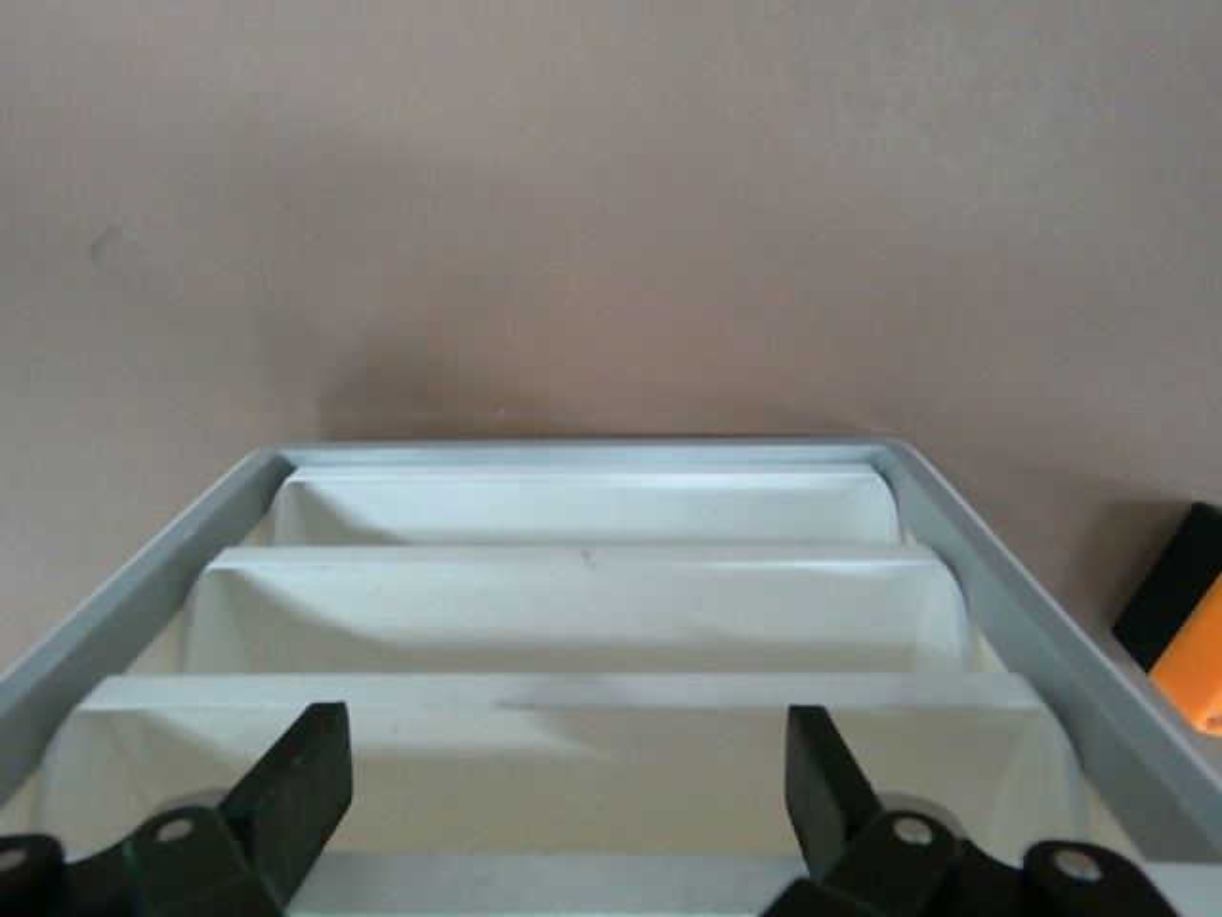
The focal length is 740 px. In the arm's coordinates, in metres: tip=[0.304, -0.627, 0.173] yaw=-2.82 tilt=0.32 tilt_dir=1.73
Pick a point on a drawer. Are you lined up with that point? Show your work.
Drawer: pixel (571, 755)
Where the gripper would land: (570, 746)
Offset right in the picture ≈ -0.003 m
Offset up in the picture ≈ -0.022 m
Picture right, in the arm's axes = (cos(yaw), sin(yaw)) = (cos(-2.82), sin(-2.82)) = (-0.949, -0.316)
Picture up, in the arm's axes = (-sin(yaw), cos(yaw)) = (0.316, -0.949)
Move = offset right × picture right + offset up × picture up = -0.003 × (-0.949, -0.316) + (-0.022) × (0.316, -0.949) = (-0.004, 0.022) m
Target = tip + move = (0.304, -0.627) + (-0.004, 0.022) = (0.300, -0.605) m
Distance to move = √((-0.004)² + 0.022²) = 0.022 m
Lined up (within 0.02 m)? 0.022 ≥ 0.02, so no
